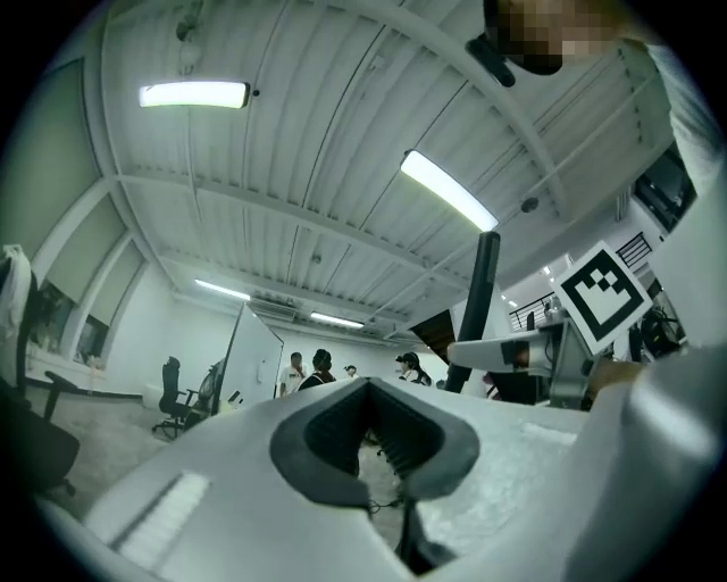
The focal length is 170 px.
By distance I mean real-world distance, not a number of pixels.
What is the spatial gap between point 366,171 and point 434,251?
139.8 cm

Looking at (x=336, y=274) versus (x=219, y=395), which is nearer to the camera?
(x=219, y=395)

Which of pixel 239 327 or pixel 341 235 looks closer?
pixel 239 327

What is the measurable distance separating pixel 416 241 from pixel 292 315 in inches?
117.33

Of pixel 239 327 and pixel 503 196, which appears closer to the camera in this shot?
pixel 239 327

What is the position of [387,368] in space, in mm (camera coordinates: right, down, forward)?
(602, 2065, 4365)

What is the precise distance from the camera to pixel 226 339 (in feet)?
9.961

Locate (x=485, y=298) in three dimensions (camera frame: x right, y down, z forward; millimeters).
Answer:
(148, 8, 187)

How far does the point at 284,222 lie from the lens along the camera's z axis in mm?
1889

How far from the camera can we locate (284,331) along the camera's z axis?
3.829 metres

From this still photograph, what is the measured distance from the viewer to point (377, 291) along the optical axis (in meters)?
3.174

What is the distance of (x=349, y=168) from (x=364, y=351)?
4196mm

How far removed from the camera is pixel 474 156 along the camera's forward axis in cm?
116.2

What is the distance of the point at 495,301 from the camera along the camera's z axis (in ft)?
7.057

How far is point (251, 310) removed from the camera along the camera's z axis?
1.259m

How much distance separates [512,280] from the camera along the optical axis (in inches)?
90.14

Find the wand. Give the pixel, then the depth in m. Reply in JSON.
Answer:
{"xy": [485, 299], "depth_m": 0.187}

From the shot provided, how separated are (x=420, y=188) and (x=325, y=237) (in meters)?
1.258
